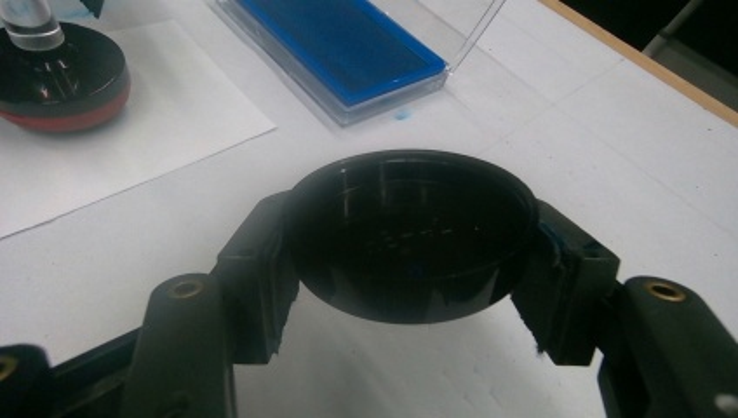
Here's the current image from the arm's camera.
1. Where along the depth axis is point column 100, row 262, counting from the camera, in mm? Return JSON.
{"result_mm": 134}
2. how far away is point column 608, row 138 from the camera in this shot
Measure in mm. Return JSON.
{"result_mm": 263}
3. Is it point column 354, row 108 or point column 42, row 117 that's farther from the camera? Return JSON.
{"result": "point column 354, row 108"}
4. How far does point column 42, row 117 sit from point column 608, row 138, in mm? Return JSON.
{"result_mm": 317}
